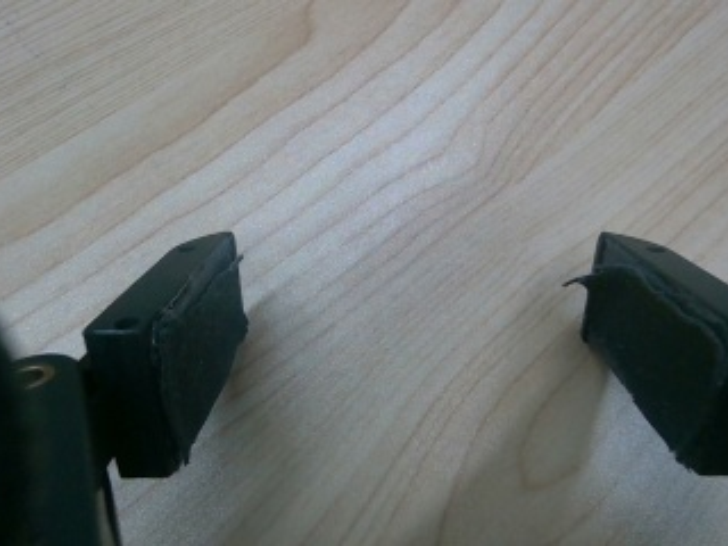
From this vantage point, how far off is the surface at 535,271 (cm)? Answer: 11.0 centimeters
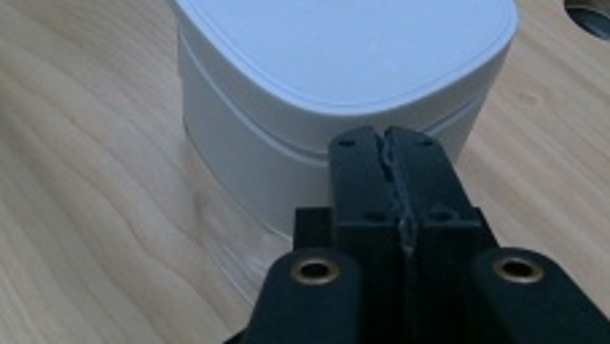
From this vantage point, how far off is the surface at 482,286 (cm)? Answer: 6.7 centimeters
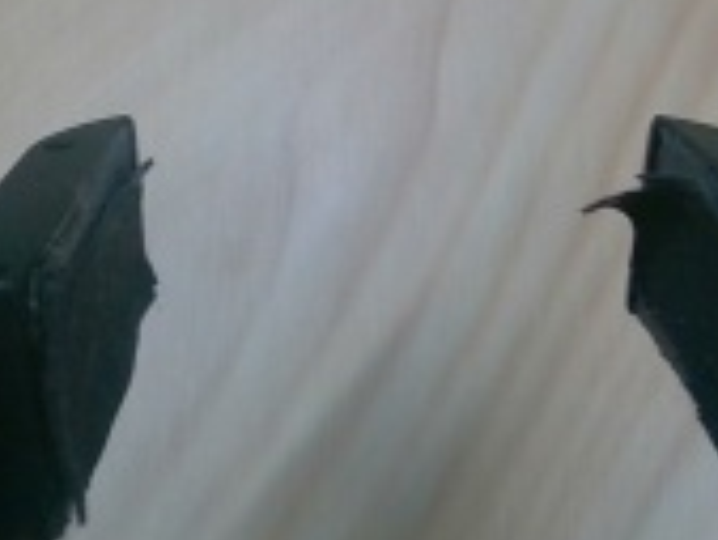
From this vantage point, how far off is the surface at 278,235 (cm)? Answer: 15.0 centimeters
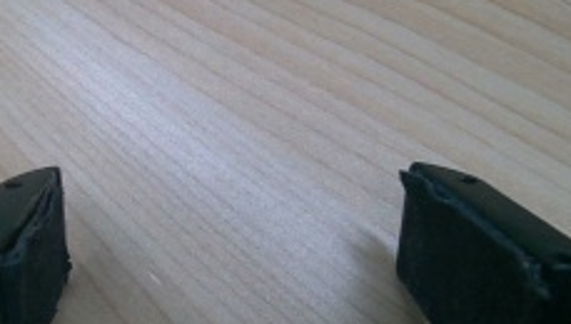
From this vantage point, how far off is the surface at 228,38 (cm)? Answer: 13.5 centimeters
